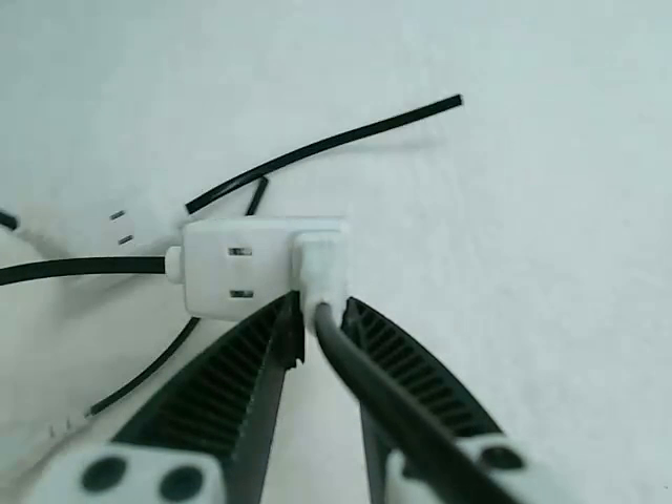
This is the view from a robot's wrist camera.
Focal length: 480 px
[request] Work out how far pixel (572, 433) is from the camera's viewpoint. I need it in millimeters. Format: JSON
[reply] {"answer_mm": 178}
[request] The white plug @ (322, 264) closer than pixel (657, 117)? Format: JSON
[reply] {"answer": true}
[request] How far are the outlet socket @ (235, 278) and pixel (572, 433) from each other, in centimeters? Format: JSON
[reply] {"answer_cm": 13.7}
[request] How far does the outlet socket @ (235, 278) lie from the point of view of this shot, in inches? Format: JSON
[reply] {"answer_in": 5.9}
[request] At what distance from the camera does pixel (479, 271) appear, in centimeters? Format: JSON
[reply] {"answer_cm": 19.7}
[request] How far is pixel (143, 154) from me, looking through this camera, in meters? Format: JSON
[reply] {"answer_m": 0.232}
